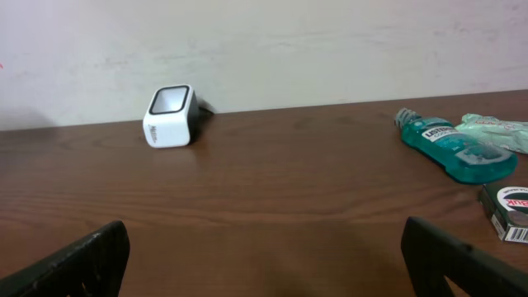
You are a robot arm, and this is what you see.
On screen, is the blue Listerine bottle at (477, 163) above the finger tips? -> Yes.
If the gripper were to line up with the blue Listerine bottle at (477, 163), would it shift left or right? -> Right.
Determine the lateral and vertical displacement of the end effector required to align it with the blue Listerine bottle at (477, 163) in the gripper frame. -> 26.3 centimetres to the right / 8.2 centimetres down.
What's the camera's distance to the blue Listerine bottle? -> 32.5 centimetres.
